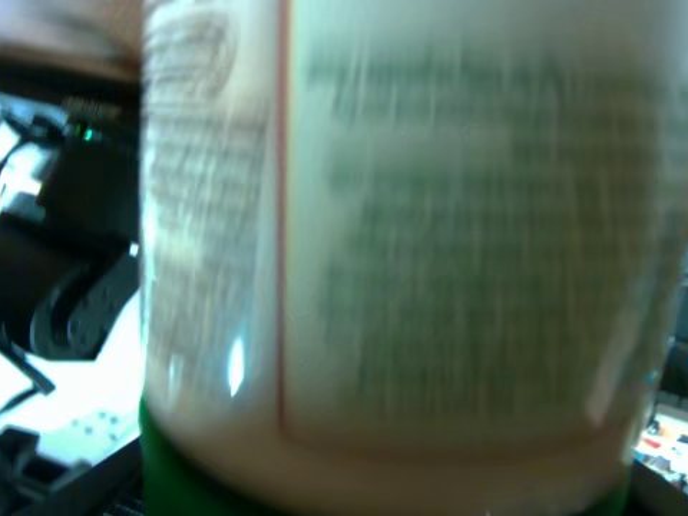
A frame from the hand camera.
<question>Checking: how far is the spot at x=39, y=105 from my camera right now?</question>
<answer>29.0cm</answer>
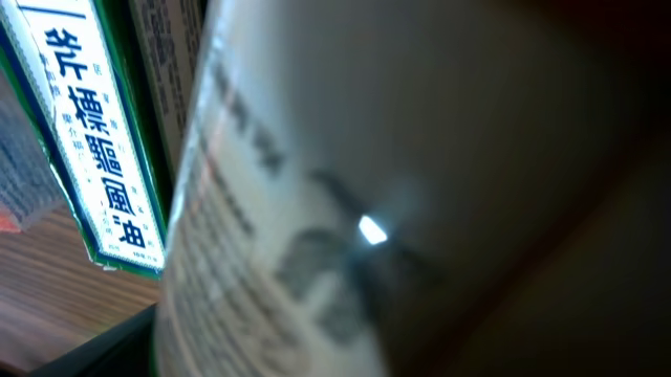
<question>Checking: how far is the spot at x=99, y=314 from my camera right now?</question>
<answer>17.8cm</answer>
